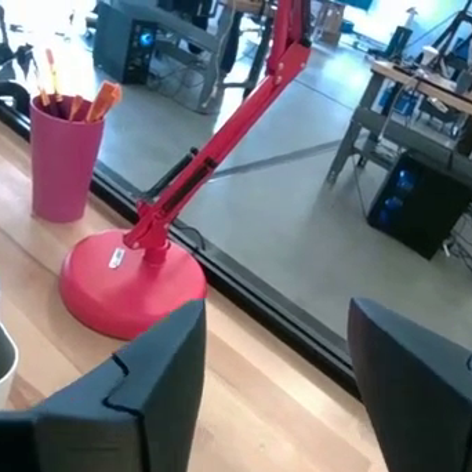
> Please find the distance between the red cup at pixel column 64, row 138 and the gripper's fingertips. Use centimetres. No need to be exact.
43 centimetres
